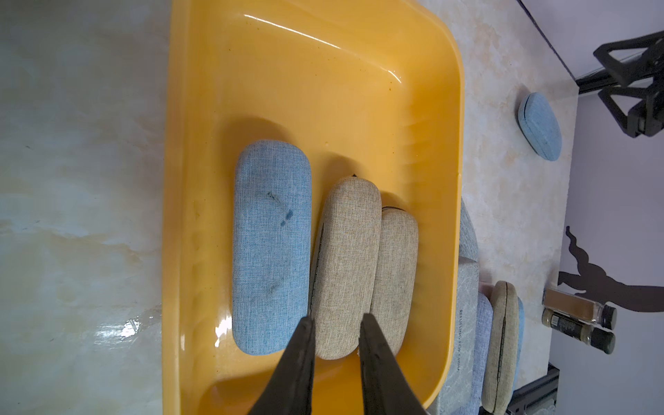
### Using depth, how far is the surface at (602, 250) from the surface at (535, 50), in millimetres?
510 millimetres

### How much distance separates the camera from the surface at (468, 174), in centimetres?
36.5 centimetres

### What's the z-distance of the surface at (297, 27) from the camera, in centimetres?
20.8 centimetres

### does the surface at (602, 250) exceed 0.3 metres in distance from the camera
yes

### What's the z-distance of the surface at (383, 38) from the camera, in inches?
9.1 inches

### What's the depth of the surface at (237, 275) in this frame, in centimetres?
16.5 centimetres

